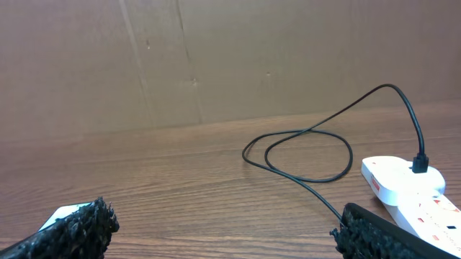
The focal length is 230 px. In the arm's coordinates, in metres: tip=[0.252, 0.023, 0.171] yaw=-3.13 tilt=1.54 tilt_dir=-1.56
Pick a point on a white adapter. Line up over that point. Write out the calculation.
White adapter: pixel (408, 191)
Going straight down, the gripper lands: below the image
Offset right in the image ≈ 0.189 m
Offset up in the image ≈ 0.138 m
Image right, in the arm's axes = (cos(yaw), sin(yaw)) = (cos(-3.13), sin(-3.13)) = (-1.000, -0.012)
Image up, in the arm's axes = (-sin(yaw), cos(yaw)) = (0.012, -1.000)
Move = offset right × image right + offset up × image up = 0.189 × (-1.000, -0.012) + 0.138 × (0.012, -1.000) = (-0.187, -0.140) m
Target = tip + move = (0.252, 0.023) + (-0.187, -0.140) = (0.065, -0.117) m
Distance to move = √((-0.187)² + (-0.140)²) = 0.234 m
Lined up before moving (within 0.02 m)? 0.234 ≥ 0.02, so no
